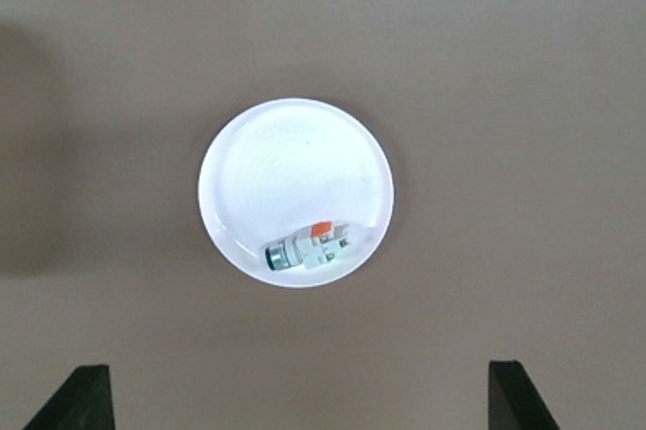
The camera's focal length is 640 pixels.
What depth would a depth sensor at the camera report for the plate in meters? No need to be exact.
0.61
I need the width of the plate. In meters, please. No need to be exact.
0.19
